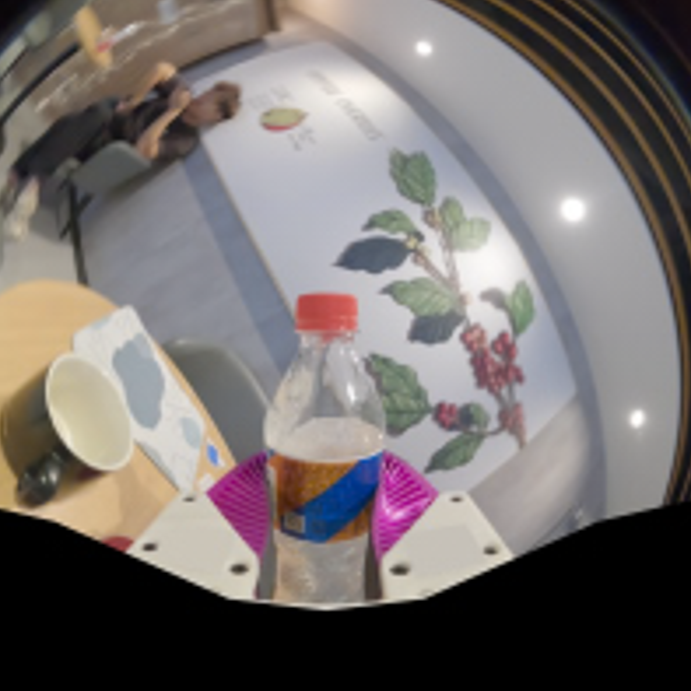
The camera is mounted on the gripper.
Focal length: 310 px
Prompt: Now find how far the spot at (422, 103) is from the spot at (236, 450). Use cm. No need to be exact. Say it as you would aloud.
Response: Two hundred sixteen centimetres.

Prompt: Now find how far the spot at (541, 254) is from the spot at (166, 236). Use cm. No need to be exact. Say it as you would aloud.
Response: Two hundred eight centimetres.

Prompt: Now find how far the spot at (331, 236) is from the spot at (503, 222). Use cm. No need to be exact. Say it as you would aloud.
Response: Ninety-seven centimetres.

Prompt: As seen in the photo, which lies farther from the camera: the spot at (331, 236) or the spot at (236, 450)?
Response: The spot at (331, 236).

